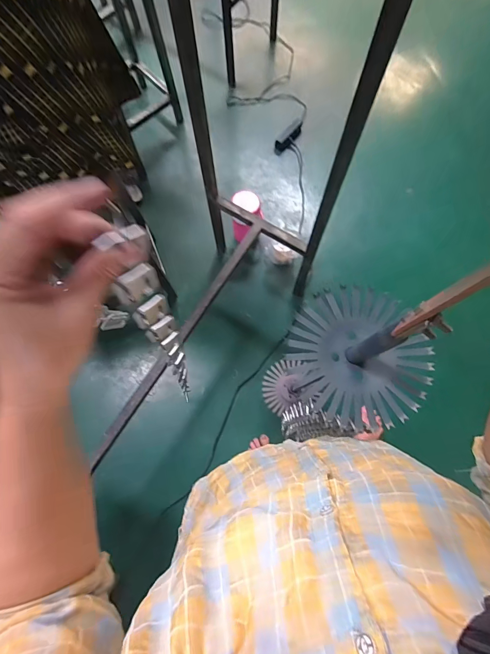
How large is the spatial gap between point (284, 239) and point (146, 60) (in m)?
1.270

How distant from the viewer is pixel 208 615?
0.203m

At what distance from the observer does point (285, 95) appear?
1.621 meters

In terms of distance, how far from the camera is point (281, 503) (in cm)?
27.7

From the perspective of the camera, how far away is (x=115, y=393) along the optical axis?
1.272 metres

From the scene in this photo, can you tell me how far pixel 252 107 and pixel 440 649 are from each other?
6.245 feet

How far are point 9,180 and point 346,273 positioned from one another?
1.128 metres

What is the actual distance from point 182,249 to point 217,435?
0.904 m

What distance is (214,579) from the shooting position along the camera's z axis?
0.225 metres

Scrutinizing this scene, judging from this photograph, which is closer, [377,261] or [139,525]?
[139,525]

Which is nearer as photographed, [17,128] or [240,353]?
[17,128]

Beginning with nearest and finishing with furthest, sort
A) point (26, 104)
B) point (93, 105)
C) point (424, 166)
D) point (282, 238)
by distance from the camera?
point (26, 104), point (93, 105), point (282, 238), point (424, 166)

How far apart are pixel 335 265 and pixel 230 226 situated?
1.474 feet

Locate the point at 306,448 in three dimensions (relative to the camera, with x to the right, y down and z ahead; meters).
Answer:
(0.072, 0.144, 0.398)

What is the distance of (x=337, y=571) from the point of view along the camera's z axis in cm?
19.7

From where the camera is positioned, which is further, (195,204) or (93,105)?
(195,204)

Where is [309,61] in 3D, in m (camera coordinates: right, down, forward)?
(0.319, -1.308, 1.654)

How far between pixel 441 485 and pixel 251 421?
1.013 metres

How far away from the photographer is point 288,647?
0.176 metres

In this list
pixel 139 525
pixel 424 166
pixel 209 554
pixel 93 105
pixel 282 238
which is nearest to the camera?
pixel 209 554

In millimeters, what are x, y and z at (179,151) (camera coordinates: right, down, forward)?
(-297, -791, 1516)

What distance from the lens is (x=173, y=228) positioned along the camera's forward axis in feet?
5.317

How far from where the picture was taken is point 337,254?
1.340 m
